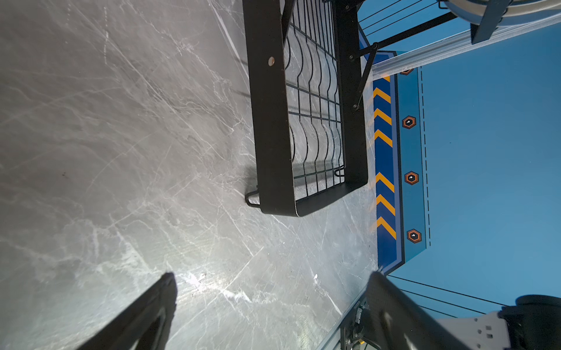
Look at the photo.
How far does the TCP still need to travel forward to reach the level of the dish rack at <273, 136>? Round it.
Along the tool axis, the dish rack at <273, 136> sits beyond the tool tip by 14 cm.
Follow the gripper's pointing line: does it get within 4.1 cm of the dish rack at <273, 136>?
Yes
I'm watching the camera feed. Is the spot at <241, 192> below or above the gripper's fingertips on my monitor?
The spot at <241, 192> appears above the gripper's fingertips in the picture.
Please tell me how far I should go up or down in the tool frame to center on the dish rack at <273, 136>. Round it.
The TCP, moving up or down in the gripper's frame to center on the dish rack at <273, 136>, needs to go 3 cm up.
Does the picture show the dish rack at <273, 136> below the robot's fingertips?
No.
